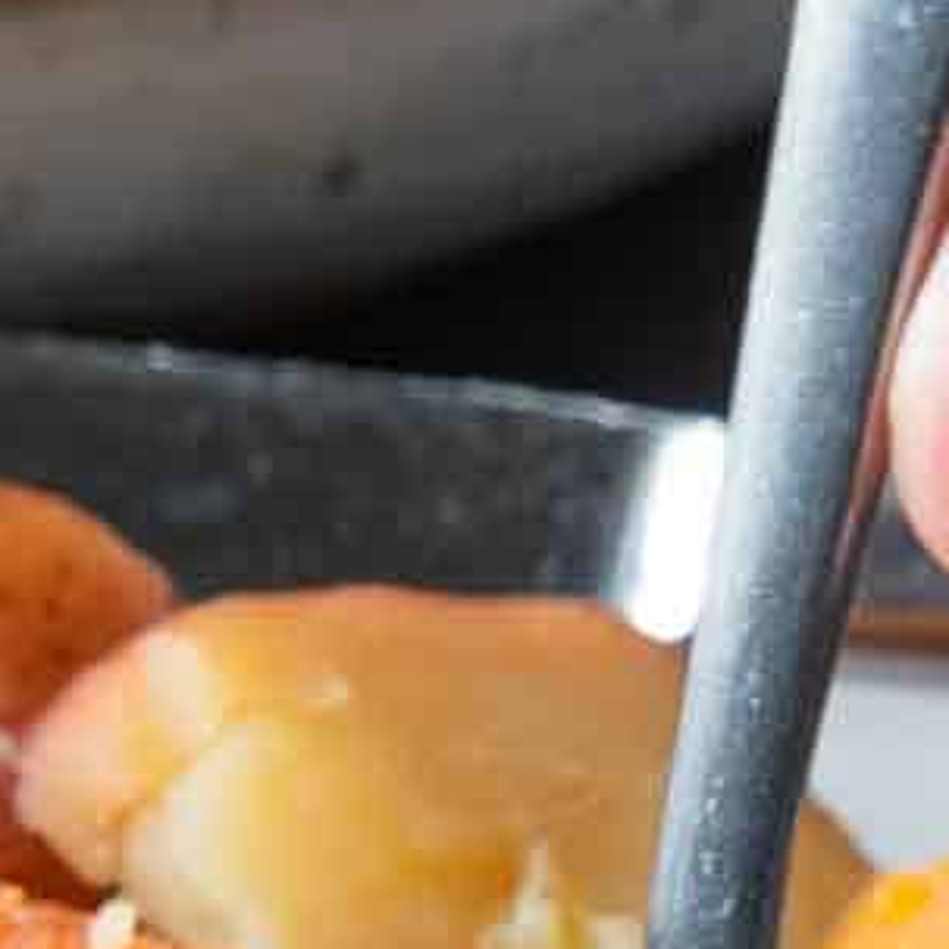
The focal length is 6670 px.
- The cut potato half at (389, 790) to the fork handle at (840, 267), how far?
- 80 millimetres.
